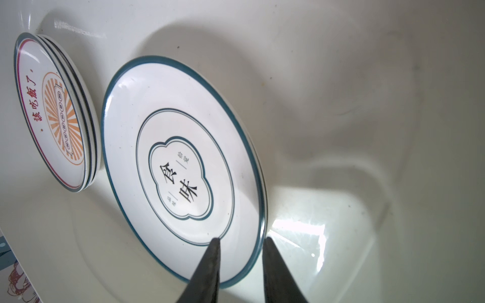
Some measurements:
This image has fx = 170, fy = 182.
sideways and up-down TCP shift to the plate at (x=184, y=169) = left 4.6 centimeters, up 0.9 centimeters
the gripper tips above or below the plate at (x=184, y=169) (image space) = below
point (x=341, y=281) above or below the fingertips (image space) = below
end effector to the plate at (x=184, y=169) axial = 5.8 centimeters
